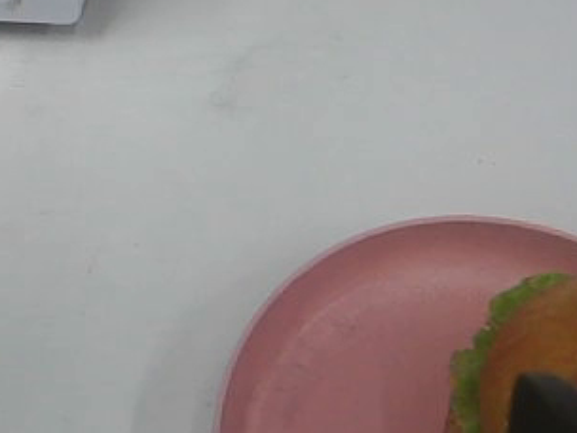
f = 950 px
Next: the spot at pixel (471, 382) or the spot at pixel (54, 373), which is closer to the camera?
=> the spot at pixel (471, 382)
Which object lies further away from the lens, the spot at pixel (185, 21) or the spot at pixel (133, 320)?
=> the spot at pixel (185, 21)
Distance, the spot at pixel (185, 21) to the spot at pixel (133, 320)? A rough figure will do.
=> 21 cm
